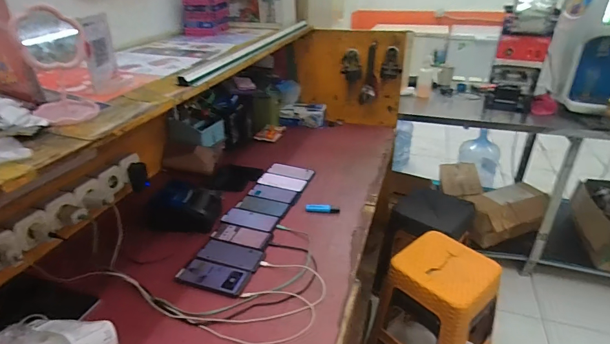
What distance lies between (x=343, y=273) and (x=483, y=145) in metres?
2.184

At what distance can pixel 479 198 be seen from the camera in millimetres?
1913

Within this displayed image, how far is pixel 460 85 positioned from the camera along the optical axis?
2211 millimetres

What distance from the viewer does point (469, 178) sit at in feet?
7.314

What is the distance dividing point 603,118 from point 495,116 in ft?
1.445

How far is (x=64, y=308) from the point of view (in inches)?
36.30

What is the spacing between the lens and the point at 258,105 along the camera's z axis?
1.677 m

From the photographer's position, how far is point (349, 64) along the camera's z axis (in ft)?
5.413

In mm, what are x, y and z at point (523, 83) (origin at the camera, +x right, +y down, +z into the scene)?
(1097, -446, 1828)

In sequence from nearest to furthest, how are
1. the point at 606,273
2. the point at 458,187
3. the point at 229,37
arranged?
the point at 229,37, the point at 606,273, the point at 458,187

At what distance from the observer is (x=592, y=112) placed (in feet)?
5.468

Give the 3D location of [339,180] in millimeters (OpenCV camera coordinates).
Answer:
(125, 29, 1315)

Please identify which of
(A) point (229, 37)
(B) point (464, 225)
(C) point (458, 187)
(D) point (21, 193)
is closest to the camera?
(D) point (21, 193)

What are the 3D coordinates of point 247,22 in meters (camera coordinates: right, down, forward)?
(-0.244, -0.634, 1.552)

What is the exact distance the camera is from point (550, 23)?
1.637 metres

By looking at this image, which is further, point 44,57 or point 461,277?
point 461,277

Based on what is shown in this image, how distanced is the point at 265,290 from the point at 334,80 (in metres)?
1.146

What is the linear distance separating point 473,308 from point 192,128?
1.179 meters

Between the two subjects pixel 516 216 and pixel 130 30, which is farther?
pixel 516 216

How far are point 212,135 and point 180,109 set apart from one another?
0.520 feet

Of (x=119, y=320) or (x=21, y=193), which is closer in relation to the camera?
(x=119, y=320)

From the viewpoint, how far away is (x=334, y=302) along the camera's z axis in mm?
811

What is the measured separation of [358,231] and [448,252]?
0.452 meters
